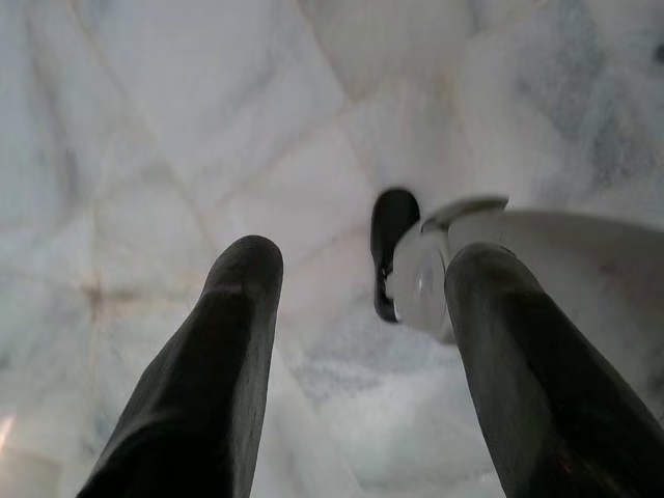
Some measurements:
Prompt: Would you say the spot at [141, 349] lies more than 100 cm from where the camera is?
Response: no

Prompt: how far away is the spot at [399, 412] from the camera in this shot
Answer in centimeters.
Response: Looks like 64.9 cm.

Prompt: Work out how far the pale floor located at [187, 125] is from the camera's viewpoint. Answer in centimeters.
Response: The pale floor located at [187, 125] sits about 63.0 cm away.

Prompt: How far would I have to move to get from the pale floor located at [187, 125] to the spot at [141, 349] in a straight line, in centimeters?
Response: Close to 36.3 cm.

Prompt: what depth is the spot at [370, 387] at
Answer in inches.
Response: I'd estimate 25.6 in.

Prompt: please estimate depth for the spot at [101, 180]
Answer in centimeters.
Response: 65.4 cm, roughly.

